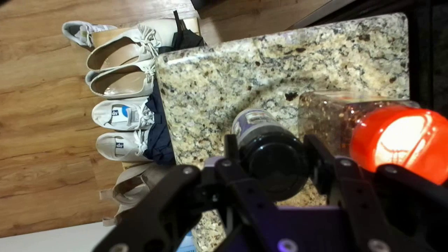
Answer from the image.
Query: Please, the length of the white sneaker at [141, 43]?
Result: 23.4 centimeters
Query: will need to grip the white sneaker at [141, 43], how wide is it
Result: 7.4 centimeters
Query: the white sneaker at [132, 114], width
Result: 7.8 centimeters
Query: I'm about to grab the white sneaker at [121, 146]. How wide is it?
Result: 7.8 centimeters
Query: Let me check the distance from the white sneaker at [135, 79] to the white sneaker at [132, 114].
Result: 8.8 centimeters
